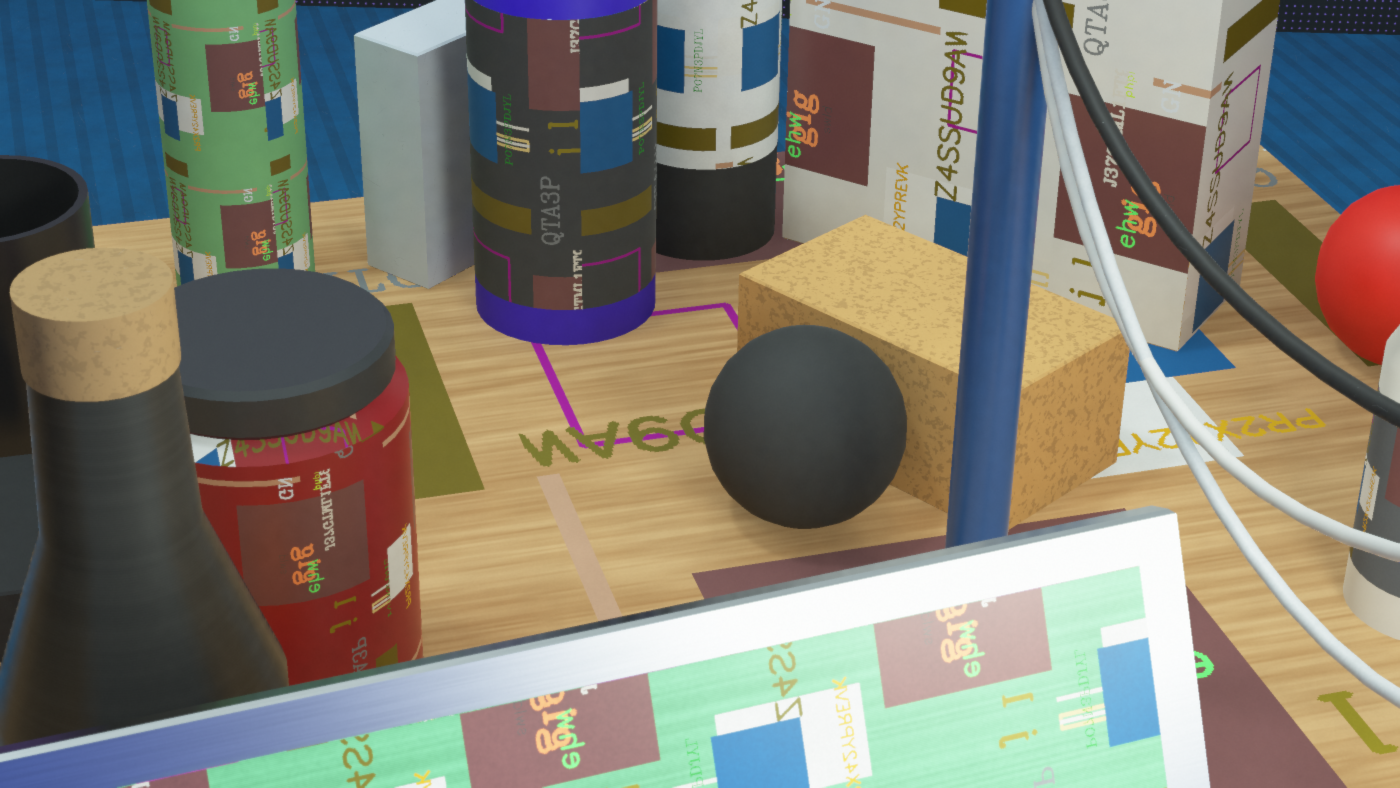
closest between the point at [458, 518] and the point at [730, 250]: the point at [458, 518]
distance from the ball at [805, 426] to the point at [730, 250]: 22.1 centimetres
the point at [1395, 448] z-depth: 73.9 centimetres
